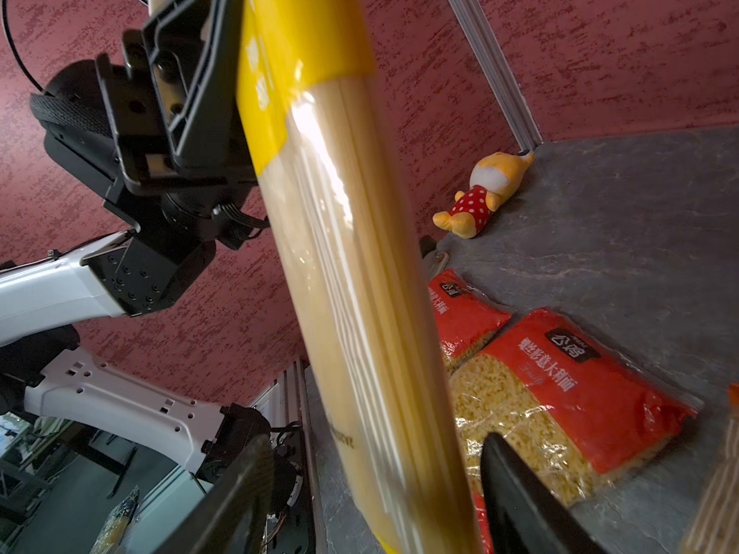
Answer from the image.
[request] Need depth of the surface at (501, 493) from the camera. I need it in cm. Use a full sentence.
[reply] The distance from the camera to the surface at (501, 493) is 8.4 cm.
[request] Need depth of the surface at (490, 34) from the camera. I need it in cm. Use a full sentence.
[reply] The distance from the camera to the surface at (490, 34) is 65.5 cm.
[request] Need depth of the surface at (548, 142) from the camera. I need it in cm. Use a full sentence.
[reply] The distance from the camera to the surface at (548, 142) is 69.3 cm.
